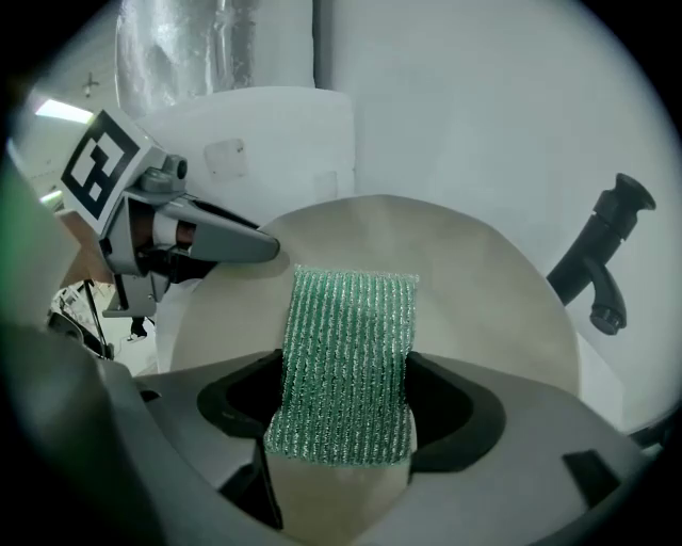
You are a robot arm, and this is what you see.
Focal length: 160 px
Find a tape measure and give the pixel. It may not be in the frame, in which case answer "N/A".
N/A
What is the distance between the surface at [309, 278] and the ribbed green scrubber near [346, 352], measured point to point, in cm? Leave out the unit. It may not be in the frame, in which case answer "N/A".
4.8
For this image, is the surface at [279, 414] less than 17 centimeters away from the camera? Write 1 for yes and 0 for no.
1
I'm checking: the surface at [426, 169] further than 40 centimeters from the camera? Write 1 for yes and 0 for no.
0
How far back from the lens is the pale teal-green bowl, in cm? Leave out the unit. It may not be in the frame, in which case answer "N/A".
N/A
